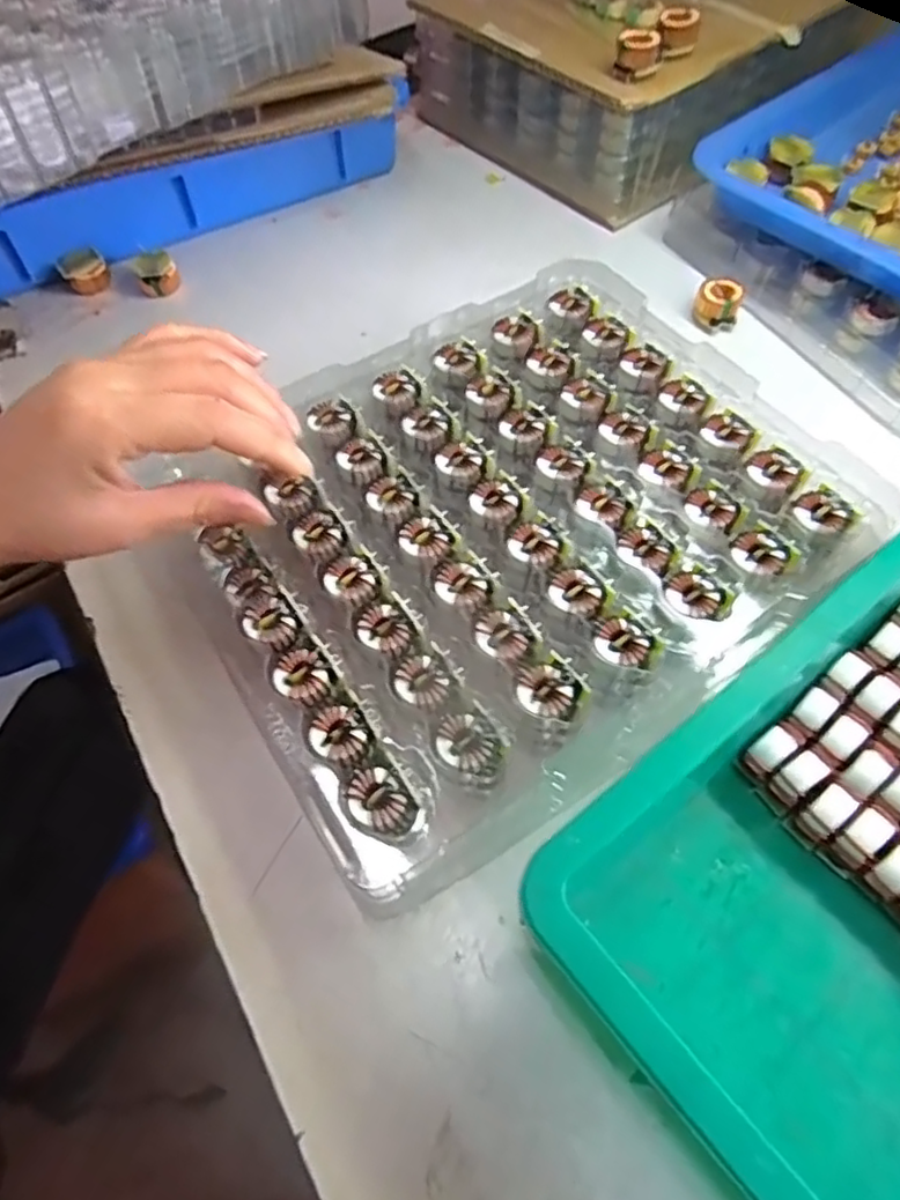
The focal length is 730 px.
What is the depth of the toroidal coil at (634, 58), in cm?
47.4
